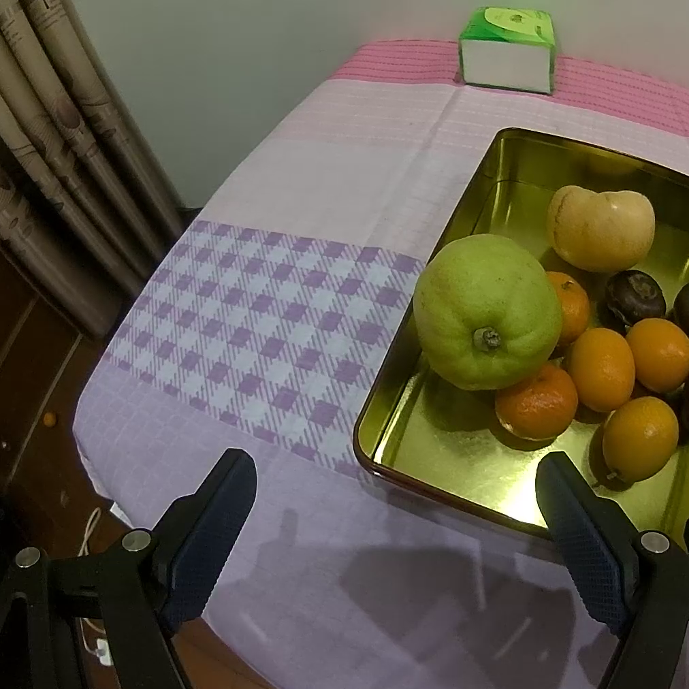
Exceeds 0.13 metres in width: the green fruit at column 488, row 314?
no

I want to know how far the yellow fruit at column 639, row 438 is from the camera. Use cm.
15.8 centimetres

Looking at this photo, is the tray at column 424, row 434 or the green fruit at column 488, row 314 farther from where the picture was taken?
the tray

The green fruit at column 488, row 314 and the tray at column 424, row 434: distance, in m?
0.084 metres

